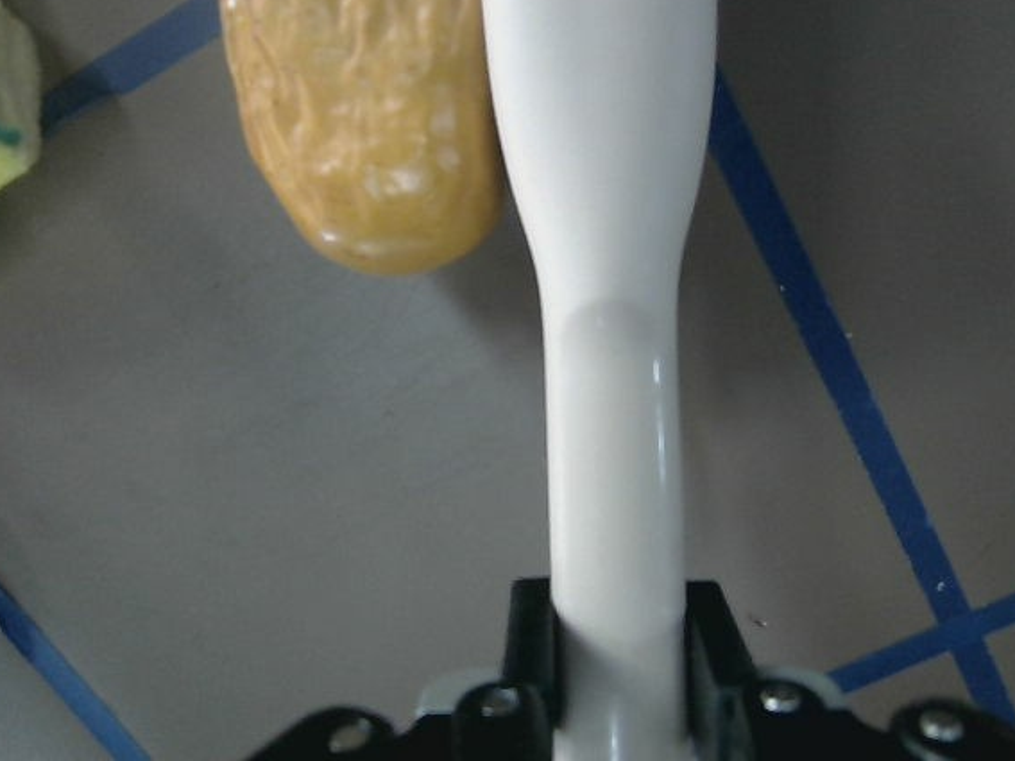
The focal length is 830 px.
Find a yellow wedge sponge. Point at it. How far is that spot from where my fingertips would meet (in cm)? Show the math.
Where the fingertips would meet: at (617, 636), depth ~ 16.0 cm
Yellow wedge sponge: at (8, 58), depth ~ 18.7 cm
Forward = object depth - fingertip depth = 18.7 - 16.0 = 2.7 cm
Right of the fingertips ~ -13.7 cm
Down from the fingertips ~ -12.1 cm
Total distance = sqrt(forward**2 + right**2 + down**2) = sqrt(2.7**2 + (-13.7)**2 + (-12.1)**2) = 18.5 cm
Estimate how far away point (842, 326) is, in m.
0.210
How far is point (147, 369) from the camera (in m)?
0.214
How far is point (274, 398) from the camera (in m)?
0.216
